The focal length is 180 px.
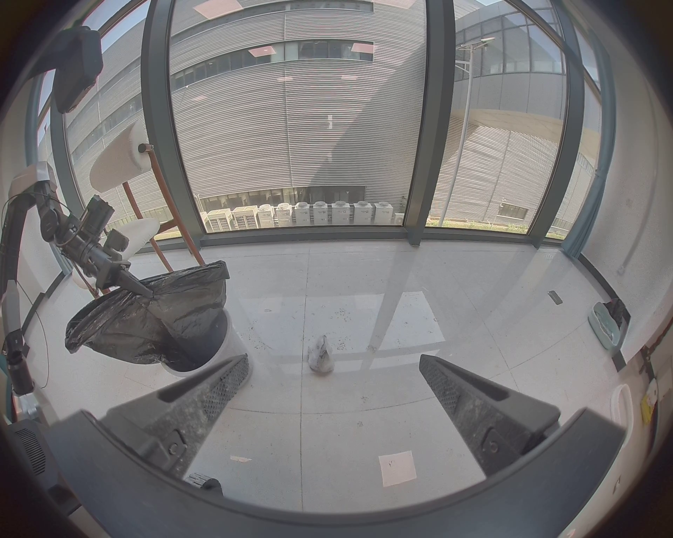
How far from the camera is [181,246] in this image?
106.6 centimetres

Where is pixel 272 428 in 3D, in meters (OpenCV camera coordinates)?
(-0.184, 0.458, 0.404)

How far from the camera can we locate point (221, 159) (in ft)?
2.754

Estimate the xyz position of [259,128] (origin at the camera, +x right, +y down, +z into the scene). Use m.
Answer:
(-0.407, -0.756, 0.762)

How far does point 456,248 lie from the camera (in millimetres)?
1090

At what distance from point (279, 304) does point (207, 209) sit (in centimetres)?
87.1

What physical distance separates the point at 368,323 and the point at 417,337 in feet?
0.656

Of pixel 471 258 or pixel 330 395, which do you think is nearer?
pixel 330 395

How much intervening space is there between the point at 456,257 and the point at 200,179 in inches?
66.40

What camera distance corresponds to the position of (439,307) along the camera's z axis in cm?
73.6

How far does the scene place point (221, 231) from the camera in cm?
112.8

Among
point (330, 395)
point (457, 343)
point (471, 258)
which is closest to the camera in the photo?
point (330, 395)

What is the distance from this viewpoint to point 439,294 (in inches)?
31.20

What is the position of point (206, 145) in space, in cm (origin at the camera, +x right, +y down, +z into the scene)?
(-74.2, -72.1, 76.9)

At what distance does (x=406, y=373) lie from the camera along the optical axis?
53.5 centimetres

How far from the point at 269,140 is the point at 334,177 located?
1.388 feet

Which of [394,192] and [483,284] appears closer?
[483,284]

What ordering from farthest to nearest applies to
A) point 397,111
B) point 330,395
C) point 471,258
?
point 471,258
point 397,111
point 330,395

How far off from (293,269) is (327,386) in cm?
59.0

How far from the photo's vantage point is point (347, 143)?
85.6 centimetres

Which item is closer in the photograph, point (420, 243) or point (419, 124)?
point (419, 124)

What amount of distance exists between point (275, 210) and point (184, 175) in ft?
2.113

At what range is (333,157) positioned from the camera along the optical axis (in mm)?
903
